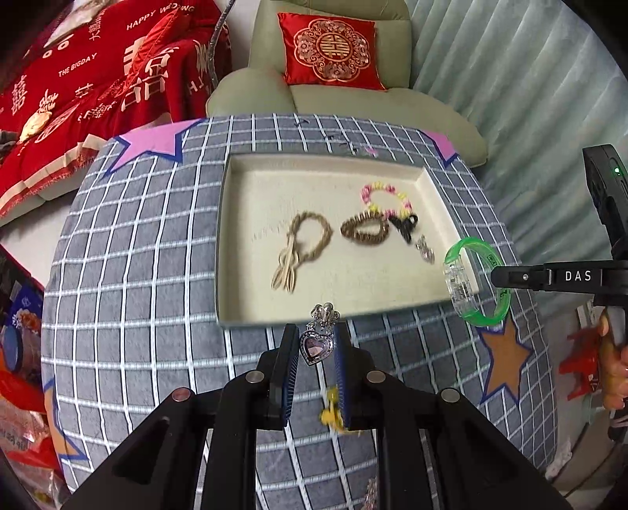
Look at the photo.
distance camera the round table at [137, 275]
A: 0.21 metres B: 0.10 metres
A

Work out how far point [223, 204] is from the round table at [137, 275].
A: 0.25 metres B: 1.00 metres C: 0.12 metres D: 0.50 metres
C

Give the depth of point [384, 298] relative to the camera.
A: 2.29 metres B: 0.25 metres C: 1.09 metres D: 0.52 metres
B

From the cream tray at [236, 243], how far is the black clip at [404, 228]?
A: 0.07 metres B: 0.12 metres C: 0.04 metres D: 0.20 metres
D

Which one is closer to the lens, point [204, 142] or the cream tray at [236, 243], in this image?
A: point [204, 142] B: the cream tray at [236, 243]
B

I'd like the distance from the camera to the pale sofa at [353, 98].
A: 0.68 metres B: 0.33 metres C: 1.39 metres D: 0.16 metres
A

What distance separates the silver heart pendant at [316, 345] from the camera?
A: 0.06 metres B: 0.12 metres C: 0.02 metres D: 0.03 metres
B

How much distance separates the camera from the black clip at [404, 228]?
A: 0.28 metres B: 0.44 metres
A

